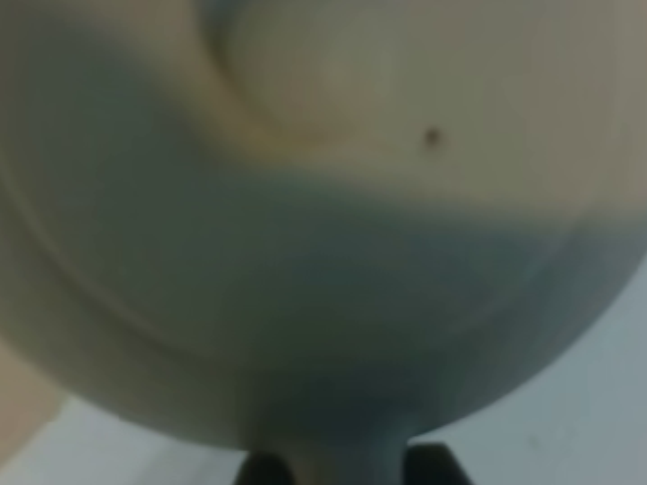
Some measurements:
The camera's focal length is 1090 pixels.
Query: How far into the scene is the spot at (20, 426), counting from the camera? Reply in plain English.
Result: The distance from the camera to the spot at (20, 426) comes out to 33.9 cm.
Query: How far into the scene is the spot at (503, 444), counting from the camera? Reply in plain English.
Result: The distance from the camera to the spot at (503, 444) comes out to 47.3 cm.
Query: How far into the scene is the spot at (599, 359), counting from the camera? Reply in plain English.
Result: The distance from the camera to the spot at (599, 359) comes out to 46.5 cm.
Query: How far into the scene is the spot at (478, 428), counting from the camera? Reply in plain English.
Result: The distance from the camera to the spot at (478, 428) comes out to 47.7 cm.
